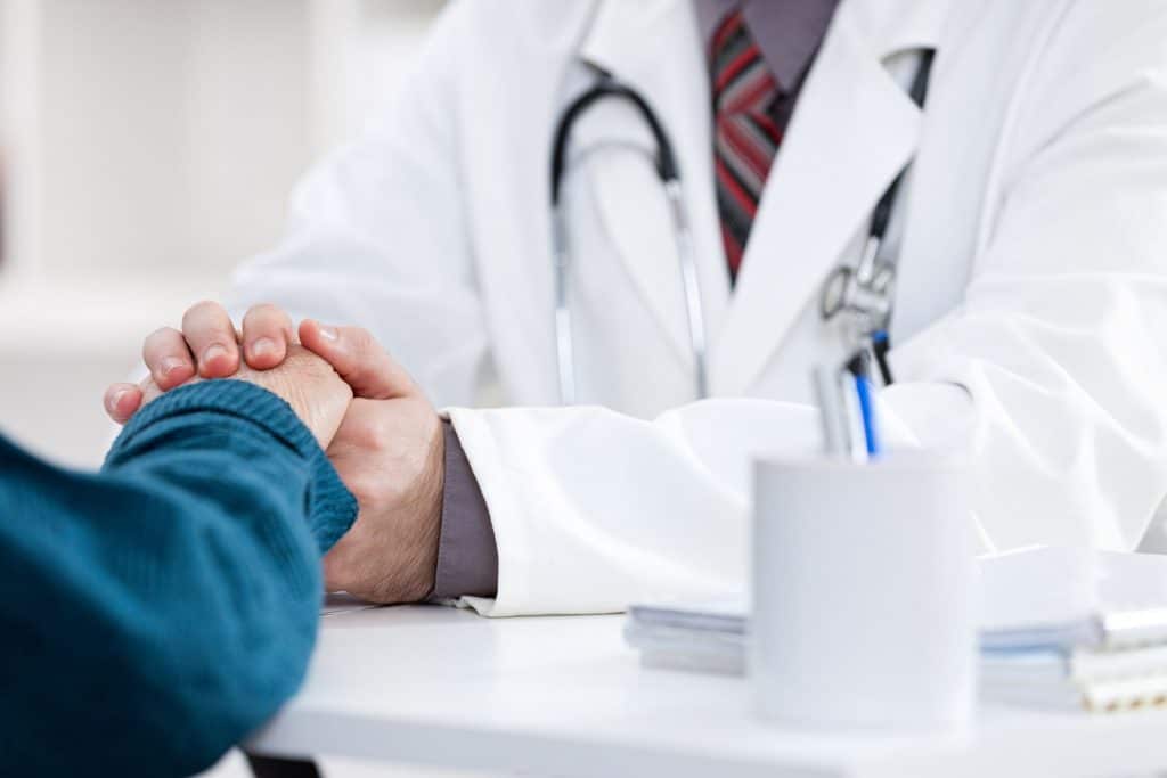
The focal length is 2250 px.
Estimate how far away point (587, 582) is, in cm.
99.7
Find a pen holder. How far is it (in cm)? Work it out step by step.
Position in the image: (864, 594)
Opposite edges: (855, 464), (871, 727)
Apparent size = √((871 - 855)² + (727 - 464)²) = 263 px
True size ≈ 8.7 cm
Distance from the camera = focal length × true size / apparent size = 2250 × 8.7 / 263 = 74.4 cm
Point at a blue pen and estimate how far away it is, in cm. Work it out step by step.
Position in the image: (865, 401)
Opposite edges: (857, 353), (875, 455)
Apparent size = √((875 - 857)² + (455 - 353)²) = 104 px
True size ≈ 3.5 cm
Distance from the camera = focal length × true size / apparent size = 2250 × 3.5 / 104 = 75.7 cm
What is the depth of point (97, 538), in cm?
75.1
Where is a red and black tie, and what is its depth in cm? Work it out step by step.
Position in the image: (740, 132)
Opposite edges: (735, 279), (740, 10)
Apparent size = √((740 - 735)² + (279 - 10)²) = 269 px
True size ≈ 18.6 cm
Distance from the camera = focal length × true size / apparent size = 2250 × 18.6 / 269 = 155.6 cm
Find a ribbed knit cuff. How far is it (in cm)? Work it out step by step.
Position in the image: (269, 422)
Opposite edges: (165, 393), (355, 498)
Apparent size = √((355 - 165)² + (498 - 393)²) = 217 px
True size ≈ 8.7 cm
Distance from the camera = focal length × true size / apparent size = 2250 × 8.7 / 217 = 90.2 cm
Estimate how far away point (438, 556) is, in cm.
101.9
